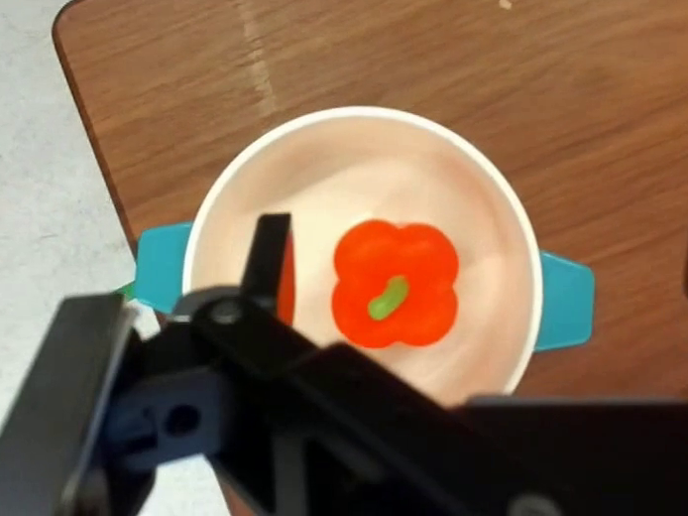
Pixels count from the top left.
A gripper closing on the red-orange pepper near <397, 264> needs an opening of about 4.0 centimeters.
